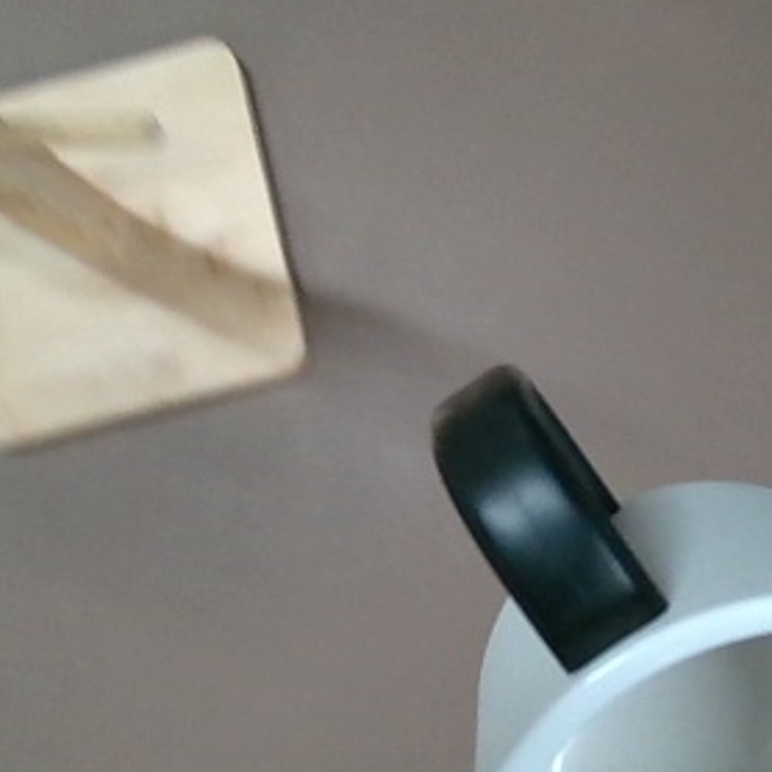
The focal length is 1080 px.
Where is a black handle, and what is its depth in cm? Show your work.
Pixel: (531, 501)
Edge pixels: (458, 391), (622, 636)
Size in the image = √((622 - 458)² + (636 - 391)²) = 295 px
True size ≈ 3.6 cm
Distance = focal length · true size / size in the image = 1080 · 3.6 / 295 = 13.2 cm
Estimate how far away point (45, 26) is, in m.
0.506
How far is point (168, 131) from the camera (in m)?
0.494
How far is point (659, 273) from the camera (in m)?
0.490
